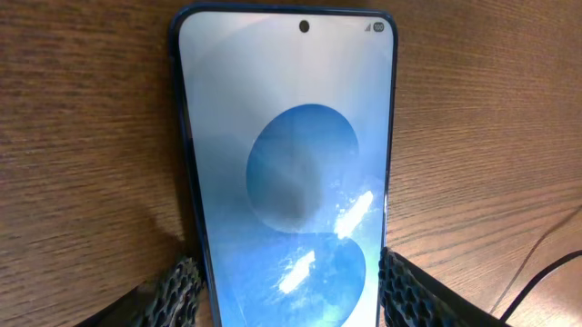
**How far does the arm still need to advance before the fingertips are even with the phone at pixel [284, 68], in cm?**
1.6 cm

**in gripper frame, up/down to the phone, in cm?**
up by 6.0 cm

